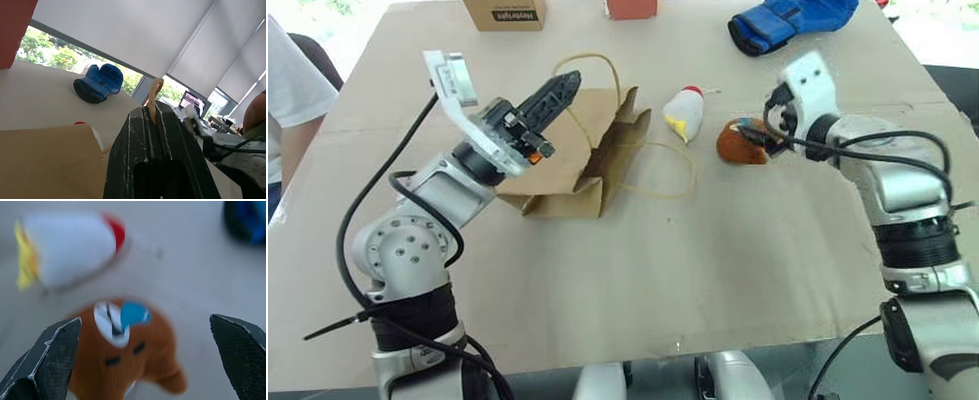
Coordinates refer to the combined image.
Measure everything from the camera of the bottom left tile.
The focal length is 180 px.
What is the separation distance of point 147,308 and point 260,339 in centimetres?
8.4

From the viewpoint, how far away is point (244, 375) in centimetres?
7.4

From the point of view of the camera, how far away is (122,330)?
0.403 ft

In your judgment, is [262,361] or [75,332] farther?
[75,332]

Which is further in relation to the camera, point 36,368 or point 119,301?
point 119,301

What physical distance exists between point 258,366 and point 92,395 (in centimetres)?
8.6

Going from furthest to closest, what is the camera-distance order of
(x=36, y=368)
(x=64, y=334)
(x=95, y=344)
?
(x=95, y=344) → (x=64, y=334) → (x=36, y=368)

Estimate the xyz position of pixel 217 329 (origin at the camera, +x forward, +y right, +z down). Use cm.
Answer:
(9.8, 4.5, 1.6)

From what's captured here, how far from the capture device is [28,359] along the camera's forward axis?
6.1 centimetres

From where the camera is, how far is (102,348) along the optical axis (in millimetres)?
114

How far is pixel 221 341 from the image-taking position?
95mm

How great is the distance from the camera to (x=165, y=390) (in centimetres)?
12.8

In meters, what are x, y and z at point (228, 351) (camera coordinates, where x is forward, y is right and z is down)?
(0.087, 0.045, 0.024)

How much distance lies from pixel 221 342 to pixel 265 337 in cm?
2.7

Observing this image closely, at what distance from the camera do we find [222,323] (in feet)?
0.303

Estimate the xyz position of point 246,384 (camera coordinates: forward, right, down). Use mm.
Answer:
(73, 45, 34)

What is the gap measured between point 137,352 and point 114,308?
0.113ft

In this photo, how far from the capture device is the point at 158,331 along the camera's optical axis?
0.440ft

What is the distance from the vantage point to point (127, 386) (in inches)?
4.62

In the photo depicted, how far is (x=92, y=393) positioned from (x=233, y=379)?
0.076 metres

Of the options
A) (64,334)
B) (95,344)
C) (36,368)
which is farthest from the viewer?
(95,344)

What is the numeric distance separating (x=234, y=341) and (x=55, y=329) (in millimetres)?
78
